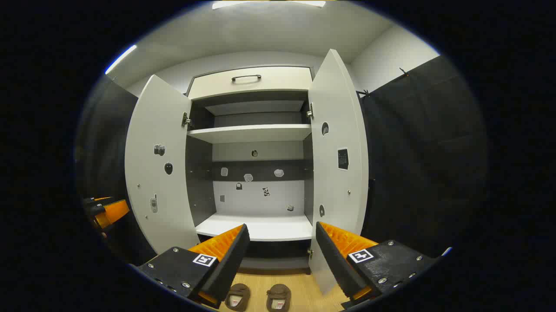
Prompt: Measure how far the point at x=285, y=211 and the point at x=177, y=122 are from each other. Use mm. Answer in JSON.
Response: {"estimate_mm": 727}

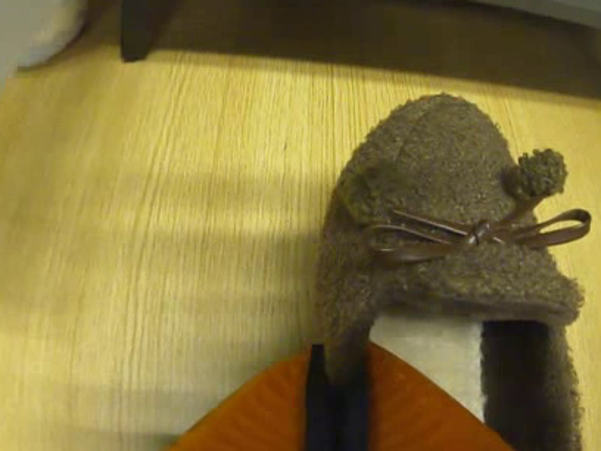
Prompt: Measure how far the point at x=193, y=112 and the point at x=553, y=71 are from each other. Use mm. Answer in JSON.
Response: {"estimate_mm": 325}

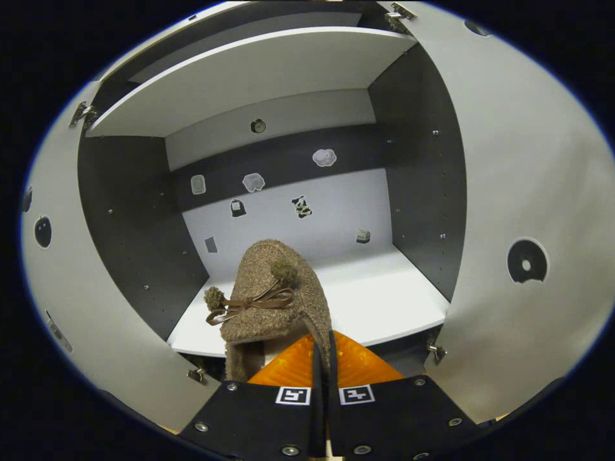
Prompt: Measure how far the point at x=166, y=205 and the point at x=191, y=245 are from each other. Use mm. Answer in JSON.
Response: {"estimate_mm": 142}

